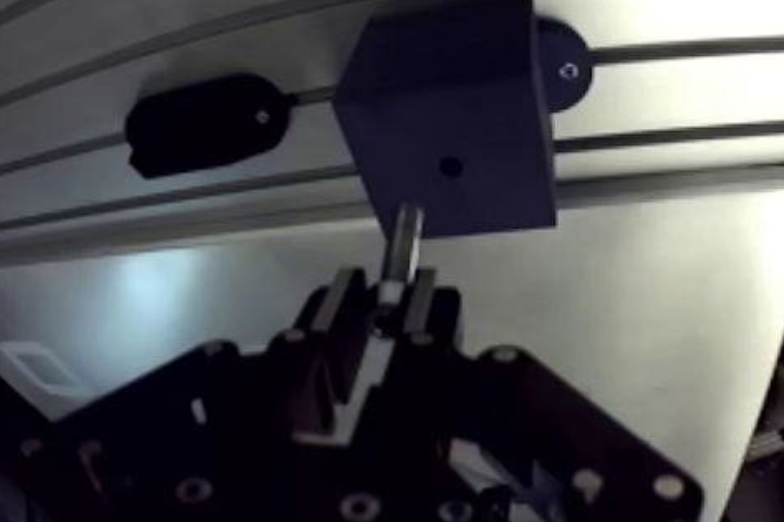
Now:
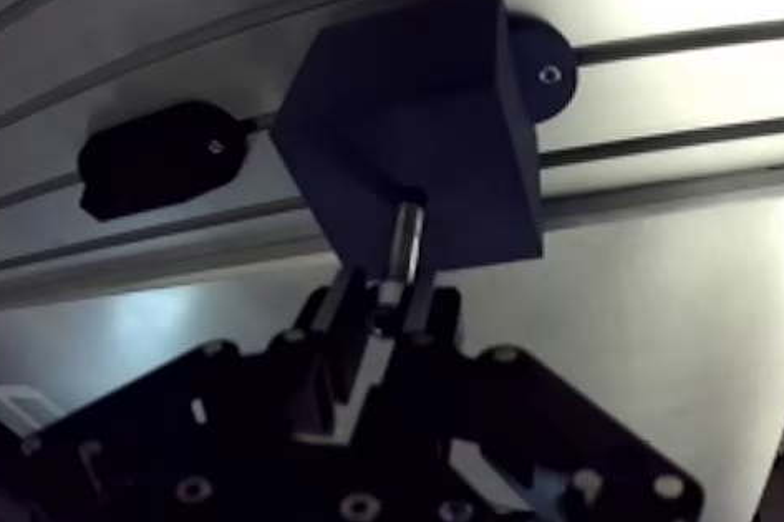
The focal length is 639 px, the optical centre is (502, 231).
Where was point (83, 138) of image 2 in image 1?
[132, 102]
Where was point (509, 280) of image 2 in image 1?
[516, 254]
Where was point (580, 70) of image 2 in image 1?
[596, 69]
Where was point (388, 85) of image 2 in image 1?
[438, 70]
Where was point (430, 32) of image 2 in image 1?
[471, 28]
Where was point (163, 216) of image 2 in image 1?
[199, 179]
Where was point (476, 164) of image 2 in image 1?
[508, 142]
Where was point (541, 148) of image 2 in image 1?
[555, 135]
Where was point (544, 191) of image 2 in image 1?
[557, 173]
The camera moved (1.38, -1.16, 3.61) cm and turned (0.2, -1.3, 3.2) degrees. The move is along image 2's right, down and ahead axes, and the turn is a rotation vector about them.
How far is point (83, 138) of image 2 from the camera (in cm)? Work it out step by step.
Same point in image 1: (132, 102)
Lens distortion: too large to triangulate
Depth: about 27.5 cm
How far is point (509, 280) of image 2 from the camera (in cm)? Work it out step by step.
Same point in image 1: (516, 254)
Lens distortion: small
Corrected for the turn = (516, 254) rotated by (-0.2, 1.3, -3.2) degrees = (532, 255)
Disparity in y = 255 - 280 = -25 px
Pixels from centre = 255 - 231 = 24 px
Depth = (focal length * move down - pixels from centre * move ahead) / disparity = (639 * (-1.16) - 24 * 3.61) / (-25) = (-741.24 - 86.64) / (-25) = -827.88 / (-25) = 33.1 cm
